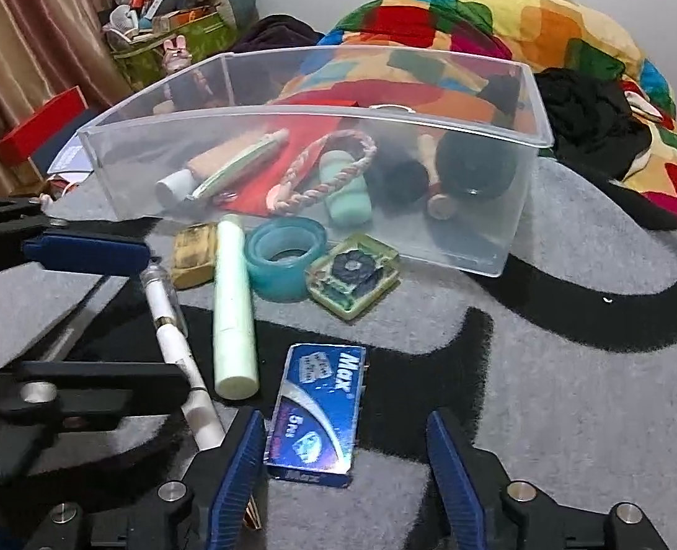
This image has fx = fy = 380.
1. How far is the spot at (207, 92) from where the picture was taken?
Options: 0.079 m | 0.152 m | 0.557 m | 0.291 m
0.291 m
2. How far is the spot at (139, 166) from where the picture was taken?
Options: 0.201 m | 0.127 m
0.201 m
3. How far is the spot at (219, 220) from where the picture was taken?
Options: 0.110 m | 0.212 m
0.212 m
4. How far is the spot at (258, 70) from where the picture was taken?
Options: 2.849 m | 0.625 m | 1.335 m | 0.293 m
0.293 m
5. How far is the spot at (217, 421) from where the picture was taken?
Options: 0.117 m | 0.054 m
0.117 m
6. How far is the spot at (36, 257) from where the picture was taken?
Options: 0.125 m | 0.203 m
0.125 m
